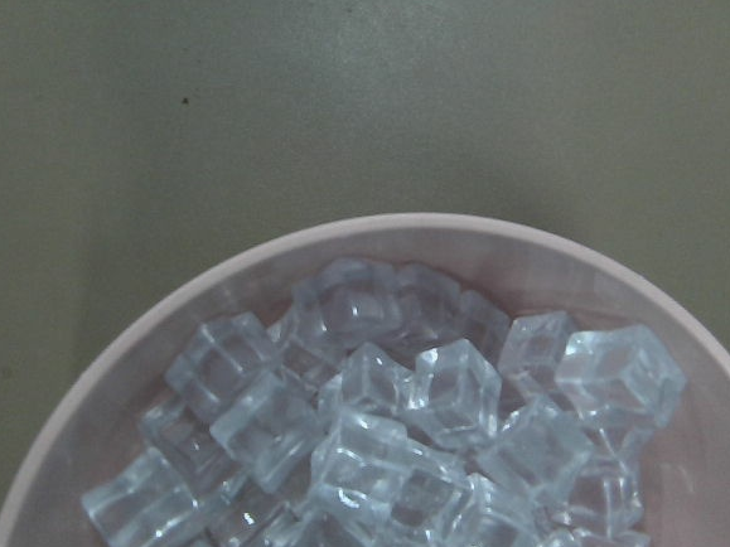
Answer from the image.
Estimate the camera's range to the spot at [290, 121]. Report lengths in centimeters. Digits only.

23.1

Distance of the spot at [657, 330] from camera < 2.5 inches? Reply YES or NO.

NO.

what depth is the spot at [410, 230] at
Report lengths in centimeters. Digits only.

13.8

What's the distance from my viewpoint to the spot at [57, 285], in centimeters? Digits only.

22.1

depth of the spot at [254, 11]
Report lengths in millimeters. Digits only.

229

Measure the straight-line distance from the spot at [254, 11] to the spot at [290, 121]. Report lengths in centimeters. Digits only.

4.6

